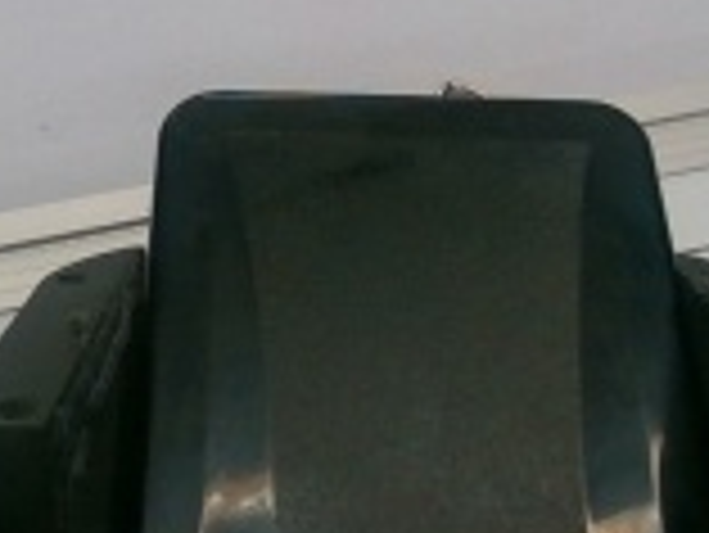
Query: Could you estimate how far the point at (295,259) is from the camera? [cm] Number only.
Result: 8.7
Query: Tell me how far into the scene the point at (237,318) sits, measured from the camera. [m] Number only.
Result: 0.083
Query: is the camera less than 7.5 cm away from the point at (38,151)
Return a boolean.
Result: False
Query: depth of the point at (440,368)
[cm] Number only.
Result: 8.2
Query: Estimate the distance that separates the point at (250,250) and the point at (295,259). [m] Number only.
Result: 0.004
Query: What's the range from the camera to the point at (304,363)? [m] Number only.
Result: 0.082
